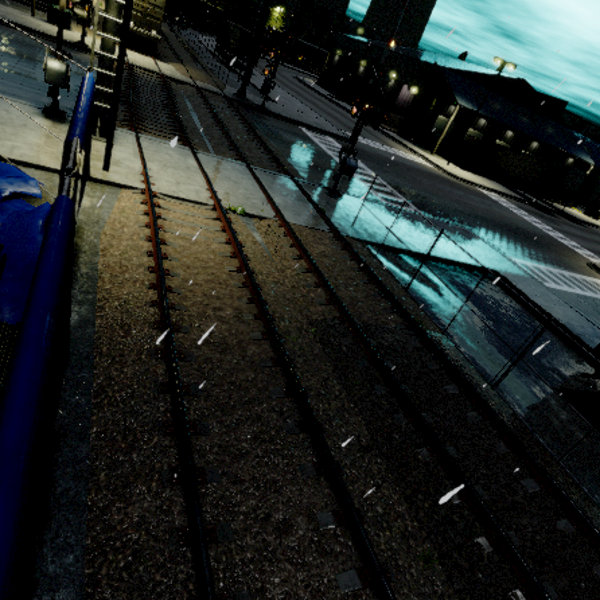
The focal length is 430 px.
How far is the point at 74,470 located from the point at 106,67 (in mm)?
12780

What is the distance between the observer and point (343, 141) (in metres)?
35.3

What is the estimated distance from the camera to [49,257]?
2941 mm

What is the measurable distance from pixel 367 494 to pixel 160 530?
9.88 feet

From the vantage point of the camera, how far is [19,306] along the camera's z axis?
21.9 feet

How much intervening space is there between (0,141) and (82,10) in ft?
14.2

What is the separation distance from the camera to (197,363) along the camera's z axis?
280 inches

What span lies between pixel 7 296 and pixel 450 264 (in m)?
15.8

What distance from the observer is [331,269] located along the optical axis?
41.1 ft

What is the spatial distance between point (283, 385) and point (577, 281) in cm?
2324

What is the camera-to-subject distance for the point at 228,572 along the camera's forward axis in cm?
455

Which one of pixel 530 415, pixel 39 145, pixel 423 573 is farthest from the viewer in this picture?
pixel 39 145

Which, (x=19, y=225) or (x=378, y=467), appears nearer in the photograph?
(x=378, y=467)

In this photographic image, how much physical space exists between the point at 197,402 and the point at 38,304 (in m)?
4.16

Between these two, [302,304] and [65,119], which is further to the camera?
[65,119]

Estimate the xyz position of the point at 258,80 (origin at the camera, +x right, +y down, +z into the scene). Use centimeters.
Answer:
(-455, -2376, 4765)

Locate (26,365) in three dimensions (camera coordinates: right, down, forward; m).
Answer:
(-1.41, 0.34, 2.13)

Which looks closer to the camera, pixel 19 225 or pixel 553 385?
pixel 19 225

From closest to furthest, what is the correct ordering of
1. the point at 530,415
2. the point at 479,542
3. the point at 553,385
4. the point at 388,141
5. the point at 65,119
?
the point at 479,542, the point at 530,415, the point at 553,385, the point at 65,119, the point at 388,141

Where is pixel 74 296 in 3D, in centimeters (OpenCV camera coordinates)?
(-407, -5, 758)

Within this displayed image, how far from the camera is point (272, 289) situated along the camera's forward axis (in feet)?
33.7

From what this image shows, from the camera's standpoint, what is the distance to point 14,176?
32.0 feet

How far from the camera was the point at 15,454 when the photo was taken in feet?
5.72
